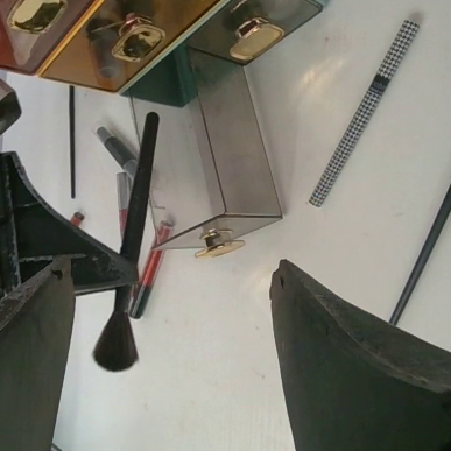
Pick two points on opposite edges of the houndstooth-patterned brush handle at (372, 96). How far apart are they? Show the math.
Physical size ≈ 12.9 cm
Edge pixels: (314, 205), (413, 22)
Apparent size = √((413 - 314)² + (205 - 22)²) = 208 px
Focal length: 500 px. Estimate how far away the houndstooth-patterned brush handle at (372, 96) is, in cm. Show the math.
Depth = focal length × physical size / apparent size = 500 × 12.9 / 208 = 31.0 cm
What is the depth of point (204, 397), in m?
0.43
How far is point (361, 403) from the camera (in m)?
0.08
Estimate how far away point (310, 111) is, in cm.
36.4
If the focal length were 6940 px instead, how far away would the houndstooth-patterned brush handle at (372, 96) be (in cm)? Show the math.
Depth = focal length × physical size / apparent size = 6940 × 12.9 / 208 = 430.4 cm
